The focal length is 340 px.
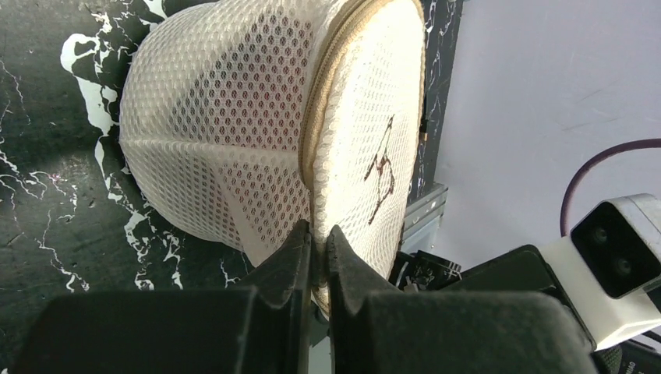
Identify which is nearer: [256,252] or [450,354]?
[450,354]

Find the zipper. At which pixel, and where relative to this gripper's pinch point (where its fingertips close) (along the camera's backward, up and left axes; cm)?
[321,101], offset (3.6, 4.7, -0.1)

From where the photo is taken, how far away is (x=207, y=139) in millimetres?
149

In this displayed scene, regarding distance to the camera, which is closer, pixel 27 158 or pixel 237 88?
pixel 237 88

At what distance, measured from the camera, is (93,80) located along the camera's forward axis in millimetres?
176

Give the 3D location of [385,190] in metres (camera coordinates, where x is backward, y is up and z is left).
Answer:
(-0.187, 0.000, -0.034)

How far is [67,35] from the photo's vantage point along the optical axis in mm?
163

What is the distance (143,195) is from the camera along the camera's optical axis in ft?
0.70

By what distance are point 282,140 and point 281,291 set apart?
0.07 metres

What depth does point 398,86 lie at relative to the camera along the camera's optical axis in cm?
16.6

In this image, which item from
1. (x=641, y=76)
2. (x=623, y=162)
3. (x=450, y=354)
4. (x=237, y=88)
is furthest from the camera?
(x=623, y=162)

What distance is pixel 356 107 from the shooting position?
124mm

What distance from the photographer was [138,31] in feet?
0.61

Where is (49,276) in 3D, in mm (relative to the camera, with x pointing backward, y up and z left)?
(-183, -47, 152)

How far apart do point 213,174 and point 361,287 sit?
0.321ft

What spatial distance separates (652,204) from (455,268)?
0.25 meters

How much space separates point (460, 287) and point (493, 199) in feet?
1.62

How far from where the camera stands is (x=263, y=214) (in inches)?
5.77
